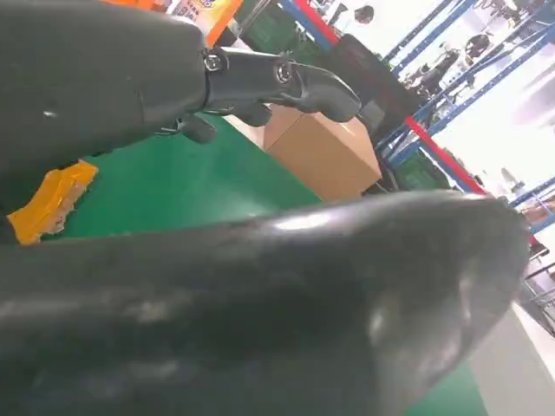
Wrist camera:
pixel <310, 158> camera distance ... 67.8 cm.
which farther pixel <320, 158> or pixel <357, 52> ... Pixel <357, 52>.
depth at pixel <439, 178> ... 244.6 cm.
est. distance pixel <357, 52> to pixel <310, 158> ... 96.0 cm.
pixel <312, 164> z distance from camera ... 68.4 cm.
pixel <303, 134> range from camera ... 65.3 cm.
